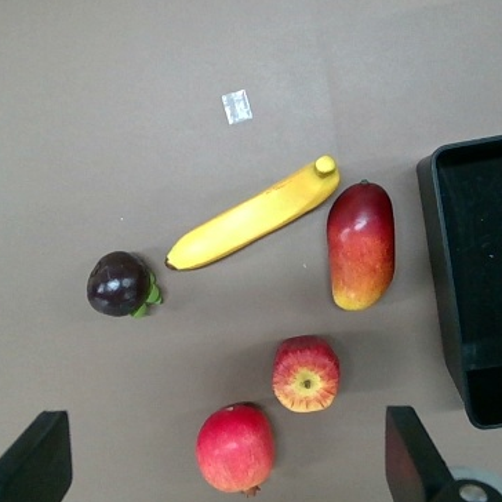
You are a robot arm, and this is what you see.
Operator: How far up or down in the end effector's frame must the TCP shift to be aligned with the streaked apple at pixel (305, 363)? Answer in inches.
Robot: 3.9in down
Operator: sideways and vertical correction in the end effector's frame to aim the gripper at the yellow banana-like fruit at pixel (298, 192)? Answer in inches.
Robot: 1.6in right, 2.3in up
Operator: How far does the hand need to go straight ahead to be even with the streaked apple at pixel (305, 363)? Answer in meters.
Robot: 0.316m
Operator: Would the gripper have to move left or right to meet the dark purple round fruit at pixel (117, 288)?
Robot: left
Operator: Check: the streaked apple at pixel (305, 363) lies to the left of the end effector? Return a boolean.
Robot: false
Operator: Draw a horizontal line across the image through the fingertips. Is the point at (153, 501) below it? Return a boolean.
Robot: true
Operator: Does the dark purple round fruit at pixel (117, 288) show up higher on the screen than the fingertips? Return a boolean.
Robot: true
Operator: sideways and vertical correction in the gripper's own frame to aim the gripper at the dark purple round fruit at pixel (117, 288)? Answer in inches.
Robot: 5.0in left, 1.3in down
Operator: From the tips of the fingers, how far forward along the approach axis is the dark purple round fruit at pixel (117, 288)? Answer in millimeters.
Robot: 333mm
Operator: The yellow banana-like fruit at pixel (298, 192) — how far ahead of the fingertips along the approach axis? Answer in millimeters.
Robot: 330mm
